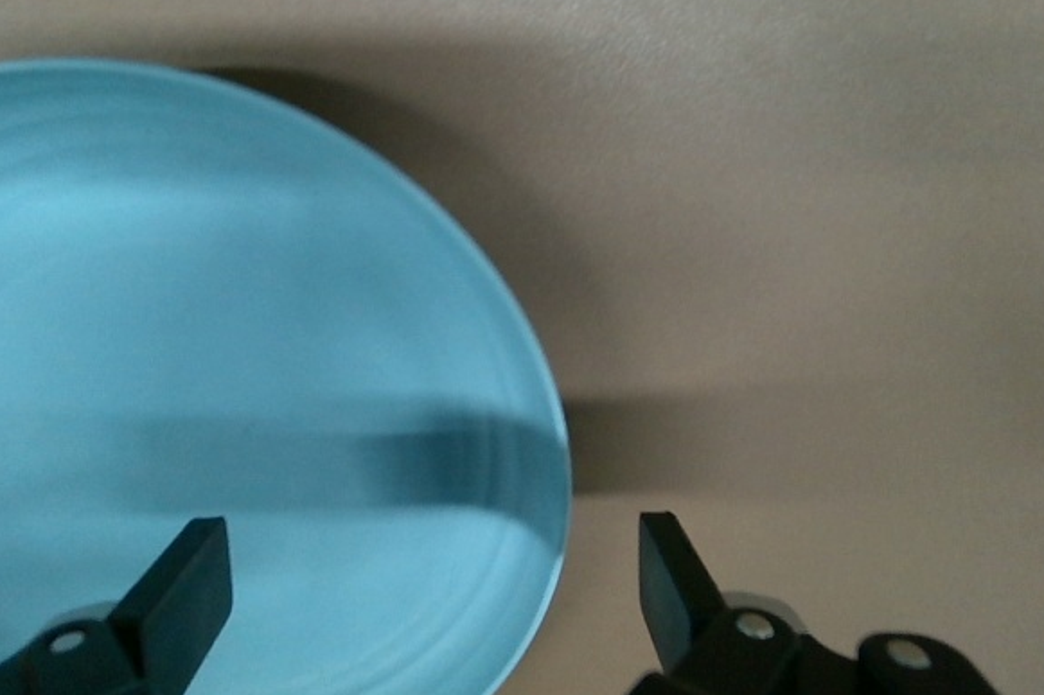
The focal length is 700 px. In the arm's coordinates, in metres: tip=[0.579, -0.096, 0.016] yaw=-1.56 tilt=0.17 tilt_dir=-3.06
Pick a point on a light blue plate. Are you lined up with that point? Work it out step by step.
Light blue plate: pixel (184, 307)
Where the gripper would land: (438, 488)
Gap right in the image ≈ -0.058 m
Gap up in the image ≈ 0.050 m
Image right, in the arm's axes = (cos(yaw), sin(yaw)) = (cos(-1.56), sin(-1.56)) = (0.011, -1.000)
Image up, in the arm's axes = (-sin(yaw), cos(yaw)) = (1.000, 0.011)
Move = gap right × image right + gap up × image up = -0.058 × (0.011, -1.000) + 0.050 × (1.000, 0.011) = (0.049, 0.059) m
New position = tip + move = (0.579, -0.096) + (0.049, 0.059) = (0.628, -0.037) m
Length of the move = √(0.049² + 0.059²) = 0.077 m
Lined up (within 0.02 m)? 0.077 ≥ 0.02, so no
